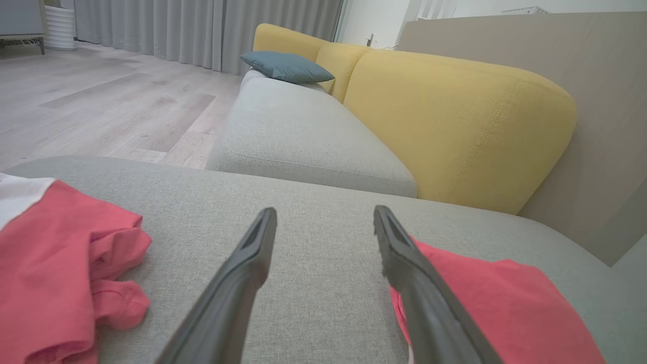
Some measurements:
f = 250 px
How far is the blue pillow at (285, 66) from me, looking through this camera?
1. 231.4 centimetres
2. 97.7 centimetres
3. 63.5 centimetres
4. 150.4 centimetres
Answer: 4
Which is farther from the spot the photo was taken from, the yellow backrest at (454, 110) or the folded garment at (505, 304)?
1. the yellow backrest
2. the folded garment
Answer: 1
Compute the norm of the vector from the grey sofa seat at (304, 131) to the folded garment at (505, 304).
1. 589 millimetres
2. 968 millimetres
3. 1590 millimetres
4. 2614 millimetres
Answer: 1
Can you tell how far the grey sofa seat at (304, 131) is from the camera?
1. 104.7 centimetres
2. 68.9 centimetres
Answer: 2
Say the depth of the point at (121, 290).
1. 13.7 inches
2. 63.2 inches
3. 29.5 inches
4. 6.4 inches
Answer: 4
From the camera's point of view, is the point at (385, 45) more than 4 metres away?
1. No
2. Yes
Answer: 1
